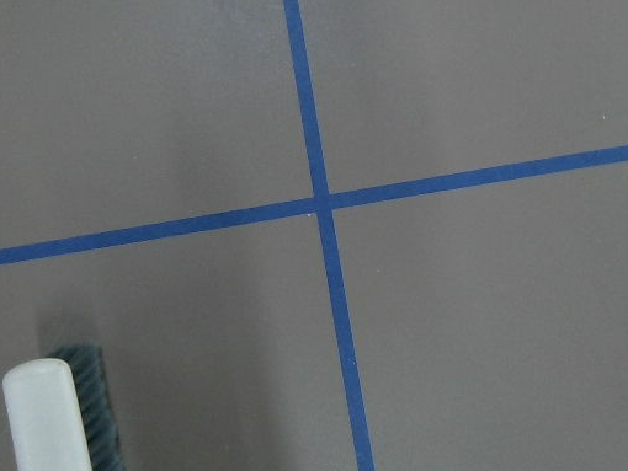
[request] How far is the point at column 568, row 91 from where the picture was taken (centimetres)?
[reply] roughly 36.2 centimetres
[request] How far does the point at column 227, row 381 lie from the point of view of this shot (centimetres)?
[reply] roughly 36.0 centimetres
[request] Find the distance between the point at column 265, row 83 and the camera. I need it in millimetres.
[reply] roughly 367 millimetres
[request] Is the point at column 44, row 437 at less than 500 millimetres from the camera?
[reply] yes
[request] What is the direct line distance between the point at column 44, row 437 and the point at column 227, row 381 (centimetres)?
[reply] roughly 10.5 centimetres
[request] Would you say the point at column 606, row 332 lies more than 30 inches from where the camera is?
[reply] no
